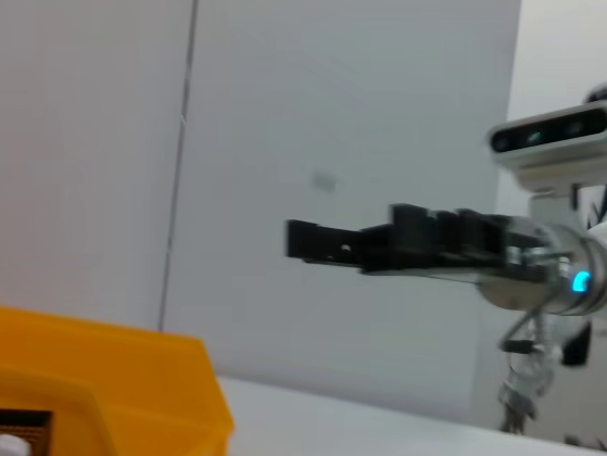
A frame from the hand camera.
<question>I want to know how far point (x=602, y=209) is from the camera. Round it. Don't use digits.</question>
<answer>seventy-six inches</answer>
<question>At what distance from the camera does point (x=175, y=48) appear? Round it. Don't use digits.</question>
<answer>thirty-three inches</answer>
<question>If you stretched a string from point (x=153, y=253) straight to point (x=14, y=249), how long would it be? Round it. Don't use digits.</question>
<answer>ten inches</answer>
<question>I'd like the distance from the camera to point (x=332, y=100). Round it. Don't use digits.</question>
<answer>thirty-two inches</answer>
<question>For this image, is the camera closer to point (x=306, y=156) or not, when compared with point (x=392, y=450)? True or false?</question>
<answer>false</answer>
<question>Let me know the depth of point (x=153, y=253). Round it. Don't use digits.</question>
<answer>thirty-three inches</answer>
<question>Could you estimate how far point (x=14, y=249) is from the camera? Round it. Don't use digits.</question>
<answer>twenty-three inches</answer>
